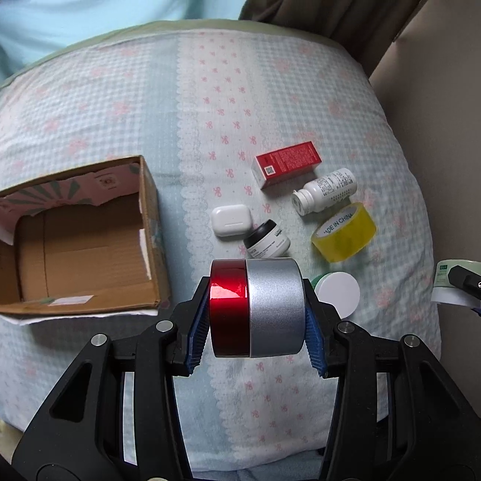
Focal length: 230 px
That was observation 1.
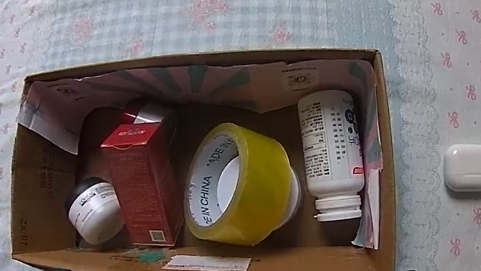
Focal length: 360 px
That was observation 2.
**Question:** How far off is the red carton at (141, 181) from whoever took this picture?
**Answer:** About 288 millimetres.

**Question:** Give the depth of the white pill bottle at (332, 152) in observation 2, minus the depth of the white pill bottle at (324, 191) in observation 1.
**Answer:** -49 millimetres.

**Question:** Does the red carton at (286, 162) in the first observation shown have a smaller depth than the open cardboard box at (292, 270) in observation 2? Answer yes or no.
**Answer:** No.

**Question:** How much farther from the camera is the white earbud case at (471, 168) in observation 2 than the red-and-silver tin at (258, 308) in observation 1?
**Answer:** 191 millimetres.

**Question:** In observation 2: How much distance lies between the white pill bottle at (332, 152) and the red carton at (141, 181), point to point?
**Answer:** About 156 millimetres.

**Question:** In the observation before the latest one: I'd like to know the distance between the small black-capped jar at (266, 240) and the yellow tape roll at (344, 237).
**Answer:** About 104 millimetres.

